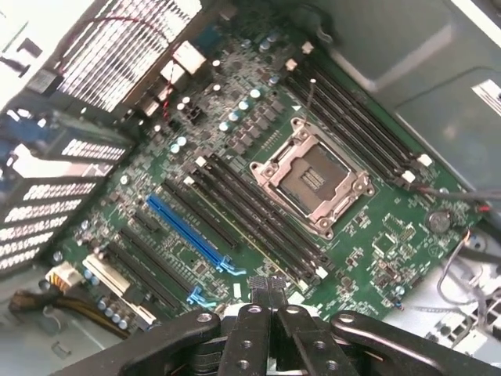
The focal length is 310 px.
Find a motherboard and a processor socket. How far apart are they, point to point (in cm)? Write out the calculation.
Motherboard: at (272, 170), depth ≈ 28.5 cm
Processor socket: at (310, 176), depth ≈ 29.1 cm
Offset across the image ≈ 3.7 cm
Depth offset = 29.1 − 28.5 = 0.6 cm
Distance = √(offset across the image² + depth offset²) = √(3.7² + 0.6²) = 3.7 cm
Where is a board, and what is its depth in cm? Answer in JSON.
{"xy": [381, 234], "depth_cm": 29.4}
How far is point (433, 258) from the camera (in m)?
0.295
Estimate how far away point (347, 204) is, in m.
0.287
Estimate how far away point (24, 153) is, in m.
0.185
